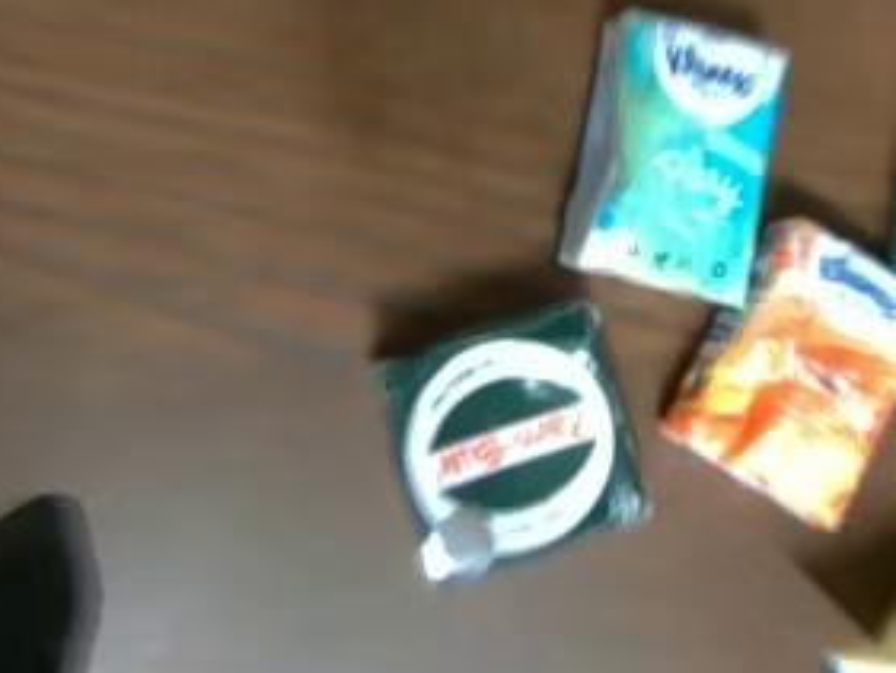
Question: If the frame stays fixed, which way must the picture move to put the blue tissue pack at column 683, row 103 in the centre, left or right?
Answer: left

Question: If the blue tissue pack were shoved to the left across the picture, would it head toward the edge or the middle?
Answer: the middle

